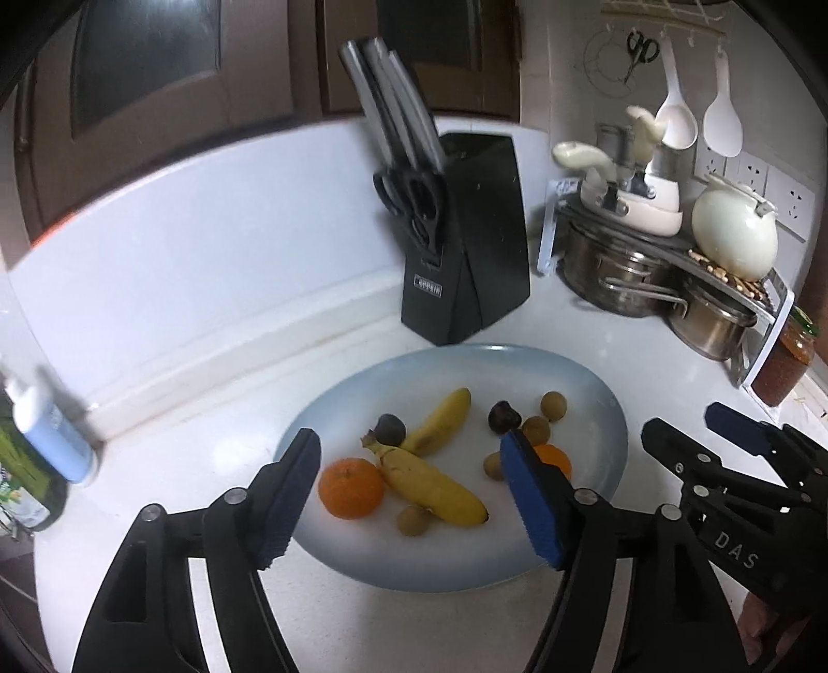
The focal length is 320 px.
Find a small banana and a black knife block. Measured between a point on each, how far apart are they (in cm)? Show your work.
Small banana: pixel (446, 419), depth ≈ 25.1 cm
Black knife block: pixel (478, 281), depth ≈ 32.7 cm
Difference across the image ≈ 13.6 cm
Depth difference = 32.7 − 25.1 = 7.6 cm
Distance = √(difference across the image² + depth difference²) = √(13.6² + 7.6²) = 15.6 cm
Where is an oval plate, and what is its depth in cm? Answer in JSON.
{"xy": [449, 559], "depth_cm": 18.2}
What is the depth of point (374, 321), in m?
0.41
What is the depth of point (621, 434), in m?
0.23
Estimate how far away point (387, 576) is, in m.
0.17
